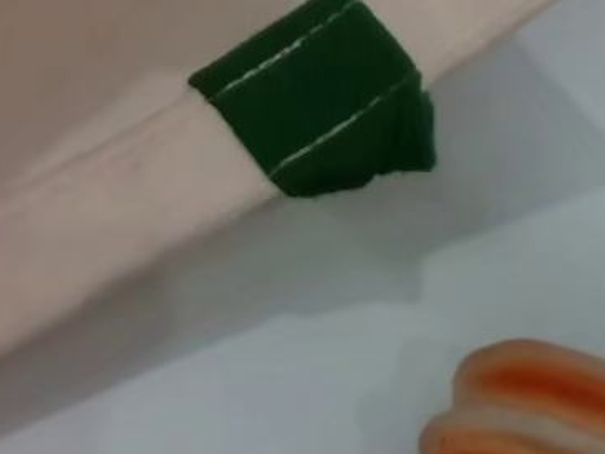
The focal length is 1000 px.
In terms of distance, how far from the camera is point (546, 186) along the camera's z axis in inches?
10.79

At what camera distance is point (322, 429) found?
232 mm

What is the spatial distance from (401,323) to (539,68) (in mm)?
98

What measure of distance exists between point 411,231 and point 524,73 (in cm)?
6.8

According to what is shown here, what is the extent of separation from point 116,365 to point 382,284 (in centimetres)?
6.8

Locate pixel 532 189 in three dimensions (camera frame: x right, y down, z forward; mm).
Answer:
(63, -10, 273)

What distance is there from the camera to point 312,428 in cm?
23.2

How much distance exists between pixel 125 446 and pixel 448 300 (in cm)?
8.6

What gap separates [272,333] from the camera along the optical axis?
0.791 feet

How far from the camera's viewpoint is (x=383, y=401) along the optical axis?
0.234m

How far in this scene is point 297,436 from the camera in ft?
0.760

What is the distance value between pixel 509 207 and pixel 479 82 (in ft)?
0.149

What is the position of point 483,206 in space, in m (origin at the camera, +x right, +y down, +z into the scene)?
(0.048, -0.006, 0.268)

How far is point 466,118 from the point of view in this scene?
0.930ft

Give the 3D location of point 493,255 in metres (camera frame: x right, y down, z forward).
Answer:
(0.049, 0.008, 0.260)

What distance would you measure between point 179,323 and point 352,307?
42 millimetres

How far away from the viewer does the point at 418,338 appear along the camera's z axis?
244mm

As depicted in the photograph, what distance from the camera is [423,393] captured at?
9.31 inches
